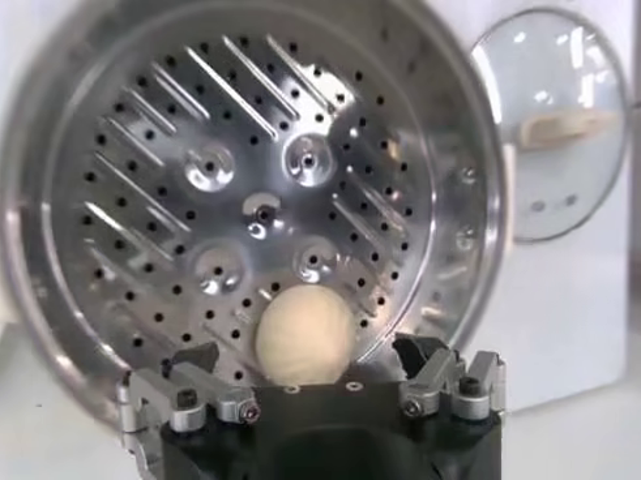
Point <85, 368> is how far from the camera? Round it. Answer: approx. 23 cm
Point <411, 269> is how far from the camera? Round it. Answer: approx. 35 cm
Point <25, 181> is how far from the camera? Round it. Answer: approx. 20 cm
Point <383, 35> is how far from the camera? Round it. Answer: approx. 29 cm
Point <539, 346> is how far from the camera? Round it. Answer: approx. 62 cm
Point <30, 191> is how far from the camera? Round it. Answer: approx. 22 cm
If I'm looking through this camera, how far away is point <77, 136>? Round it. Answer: approx. 26 cm
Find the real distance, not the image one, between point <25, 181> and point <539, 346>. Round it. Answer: approx. 64 cm
